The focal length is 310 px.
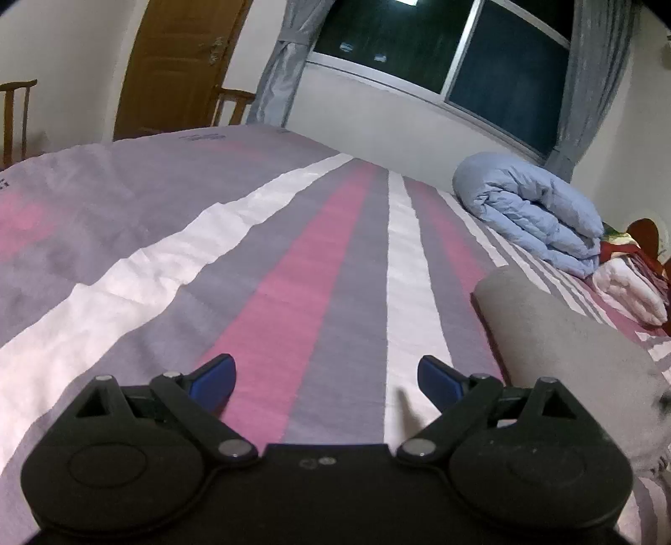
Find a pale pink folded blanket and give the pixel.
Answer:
(638, 289)

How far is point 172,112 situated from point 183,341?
1944 mm

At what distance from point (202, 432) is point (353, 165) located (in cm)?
96.8

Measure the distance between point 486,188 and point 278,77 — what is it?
3.897 ft

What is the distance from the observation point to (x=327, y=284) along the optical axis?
0.263m

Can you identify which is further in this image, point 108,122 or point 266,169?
point 108,122

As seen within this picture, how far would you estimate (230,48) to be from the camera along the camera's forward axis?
133.6 cm

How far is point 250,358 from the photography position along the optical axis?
16.5 centimetres

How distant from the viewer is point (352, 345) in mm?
201

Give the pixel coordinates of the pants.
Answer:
(562, 340)

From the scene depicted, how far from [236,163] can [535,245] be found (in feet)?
2.797

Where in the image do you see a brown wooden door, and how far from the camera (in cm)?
[176, 63], 136.9 cm

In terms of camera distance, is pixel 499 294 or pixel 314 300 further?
pixel 499 294

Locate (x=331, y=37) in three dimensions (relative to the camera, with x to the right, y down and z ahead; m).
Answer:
(0.023, -1.397, 1.354)

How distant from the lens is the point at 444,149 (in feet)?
5.034

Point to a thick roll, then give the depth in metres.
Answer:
[533, 214], 0.792 metres

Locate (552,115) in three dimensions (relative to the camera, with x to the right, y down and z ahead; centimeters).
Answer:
(138.4, -105.2, 134.2)

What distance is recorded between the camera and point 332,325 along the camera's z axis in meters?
0.215

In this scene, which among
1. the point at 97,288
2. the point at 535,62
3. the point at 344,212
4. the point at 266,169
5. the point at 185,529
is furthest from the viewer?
the point at 535,62

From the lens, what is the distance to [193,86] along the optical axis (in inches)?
56.74

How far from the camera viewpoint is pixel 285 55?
4.215 ft
